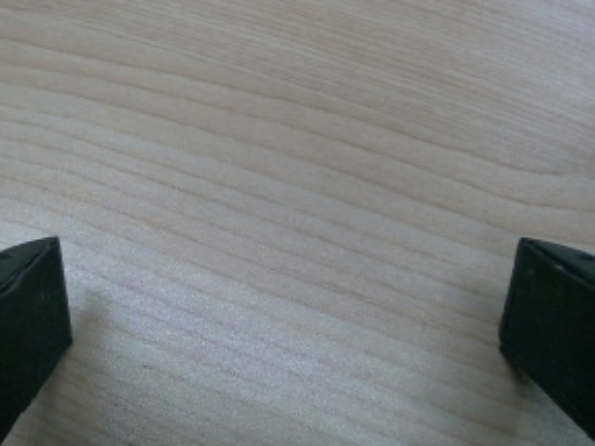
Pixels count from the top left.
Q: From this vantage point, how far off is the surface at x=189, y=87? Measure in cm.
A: roughly 12.3cm
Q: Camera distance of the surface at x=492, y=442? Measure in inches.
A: roughly 3.5in
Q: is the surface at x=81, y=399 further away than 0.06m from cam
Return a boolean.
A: true
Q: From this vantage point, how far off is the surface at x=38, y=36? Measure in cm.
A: roughly 12.8cm
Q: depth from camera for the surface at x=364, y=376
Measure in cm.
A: roughly 9.3cm
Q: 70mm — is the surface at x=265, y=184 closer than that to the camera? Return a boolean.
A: false
